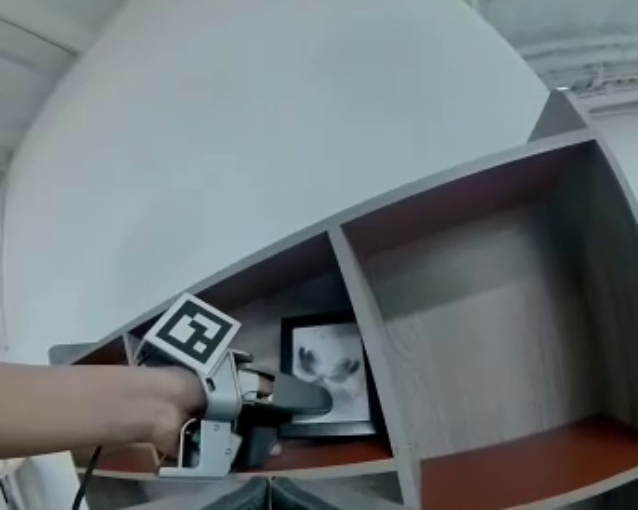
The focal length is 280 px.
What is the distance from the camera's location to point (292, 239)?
0.27m

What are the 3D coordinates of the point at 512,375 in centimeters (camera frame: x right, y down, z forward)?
(23.5, 12.5, 28.9)

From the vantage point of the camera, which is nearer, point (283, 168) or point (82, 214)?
point (283, 168)

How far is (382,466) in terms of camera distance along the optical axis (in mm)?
194

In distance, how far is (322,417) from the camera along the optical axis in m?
0.27

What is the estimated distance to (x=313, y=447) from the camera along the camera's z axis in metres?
0.26

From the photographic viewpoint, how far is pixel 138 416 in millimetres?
163

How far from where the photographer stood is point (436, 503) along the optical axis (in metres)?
0.19

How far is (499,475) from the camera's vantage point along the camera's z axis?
20.7 centimetres

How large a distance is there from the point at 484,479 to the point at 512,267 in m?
0.24

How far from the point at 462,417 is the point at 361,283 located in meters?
0.22

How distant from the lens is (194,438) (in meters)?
0.18

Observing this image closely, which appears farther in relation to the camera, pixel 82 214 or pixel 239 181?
pixel 82 214

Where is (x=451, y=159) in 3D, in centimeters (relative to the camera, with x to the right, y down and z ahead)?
(17.1, -12.9, 37.1)

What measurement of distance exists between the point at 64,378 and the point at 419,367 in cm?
36.8

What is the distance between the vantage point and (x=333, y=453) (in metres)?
0.24

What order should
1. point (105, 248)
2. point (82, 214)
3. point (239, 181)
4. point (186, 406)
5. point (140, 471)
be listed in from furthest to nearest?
point (82, 214) → point (105, 248) → point (239, 181) → point (140, 471) → point (186, 406)

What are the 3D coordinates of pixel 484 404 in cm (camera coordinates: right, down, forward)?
(20.6, 16.4, 28.8)

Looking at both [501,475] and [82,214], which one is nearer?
[501,475]

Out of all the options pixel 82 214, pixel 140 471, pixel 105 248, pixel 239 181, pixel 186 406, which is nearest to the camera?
pixel 186 406

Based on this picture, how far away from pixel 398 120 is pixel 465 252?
0.20m

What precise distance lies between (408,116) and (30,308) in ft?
4.20

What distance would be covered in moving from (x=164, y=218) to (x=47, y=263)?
0.64m
